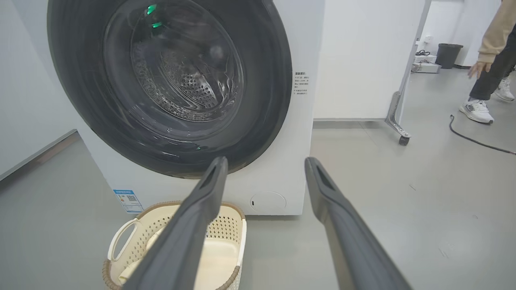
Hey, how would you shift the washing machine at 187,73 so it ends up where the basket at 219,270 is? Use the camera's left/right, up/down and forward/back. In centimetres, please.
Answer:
5.9 to the right, 50.0 down, 7.9 forward
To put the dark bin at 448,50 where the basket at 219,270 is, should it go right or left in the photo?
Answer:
left
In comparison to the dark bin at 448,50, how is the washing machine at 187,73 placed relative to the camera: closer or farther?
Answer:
closer
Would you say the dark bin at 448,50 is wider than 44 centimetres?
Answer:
No
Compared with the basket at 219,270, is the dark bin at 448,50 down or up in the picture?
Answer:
up
